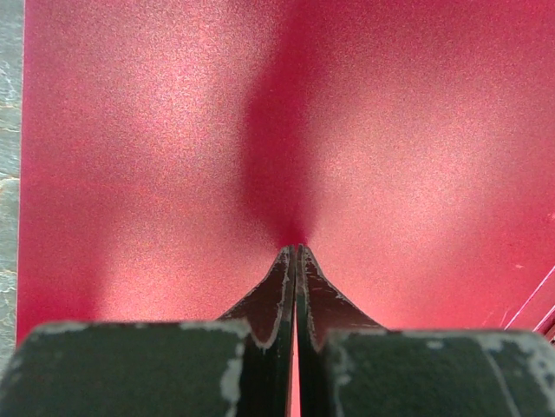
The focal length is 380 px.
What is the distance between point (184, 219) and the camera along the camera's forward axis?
150 mm

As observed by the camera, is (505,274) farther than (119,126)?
Yes

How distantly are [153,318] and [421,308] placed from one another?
129 millimetres

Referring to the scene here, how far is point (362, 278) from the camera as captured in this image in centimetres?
17.1

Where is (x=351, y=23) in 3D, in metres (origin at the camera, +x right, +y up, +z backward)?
(0.024, 0.060, -0.121)

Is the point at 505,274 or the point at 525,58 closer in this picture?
the point at 525,58

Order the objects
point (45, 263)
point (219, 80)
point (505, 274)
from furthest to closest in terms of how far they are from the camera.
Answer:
point (505, 274), point (45, 263), point (219, 80)

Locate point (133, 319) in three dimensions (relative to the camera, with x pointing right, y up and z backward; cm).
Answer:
(-6.4, -5.0, -17.3)

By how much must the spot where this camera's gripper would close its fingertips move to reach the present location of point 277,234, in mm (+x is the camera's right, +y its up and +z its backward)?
(-7, 8, -8)

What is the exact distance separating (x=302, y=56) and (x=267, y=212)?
0.060 metres

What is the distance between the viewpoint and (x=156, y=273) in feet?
0.530

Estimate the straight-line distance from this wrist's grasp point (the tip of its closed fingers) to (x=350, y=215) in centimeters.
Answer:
2.9

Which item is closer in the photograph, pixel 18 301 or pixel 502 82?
pixel 502 82

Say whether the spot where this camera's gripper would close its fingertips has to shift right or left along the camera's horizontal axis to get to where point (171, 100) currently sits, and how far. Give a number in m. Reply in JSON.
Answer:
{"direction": "left", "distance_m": 0.043}

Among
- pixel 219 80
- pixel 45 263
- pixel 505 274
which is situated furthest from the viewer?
pixel 505 274

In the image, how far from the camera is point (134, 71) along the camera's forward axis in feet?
0.406

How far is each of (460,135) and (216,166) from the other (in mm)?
95

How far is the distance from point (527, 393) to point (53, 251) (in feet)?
0.541

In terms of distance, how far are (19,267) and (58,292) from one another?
0.018 meters

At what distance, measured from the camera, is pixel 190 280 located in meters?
0.165

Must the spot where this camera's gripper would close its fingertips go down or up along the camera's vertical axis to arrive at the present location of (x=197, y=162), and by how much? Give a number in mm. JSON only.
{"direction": "up", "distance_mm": 36}

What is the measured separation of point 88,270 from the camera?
0.520 ft

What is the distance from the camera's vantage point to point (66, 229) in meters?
0.149

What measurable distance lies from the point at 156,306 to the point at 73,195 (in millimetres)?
59

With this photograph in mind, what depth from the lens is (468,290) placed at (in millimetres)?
180

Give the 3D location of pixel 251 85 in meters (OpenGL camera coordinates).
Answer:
(-0.009, 0.042, -0.128)

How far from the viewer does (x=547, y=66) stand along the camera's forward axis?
13.1 centimetres
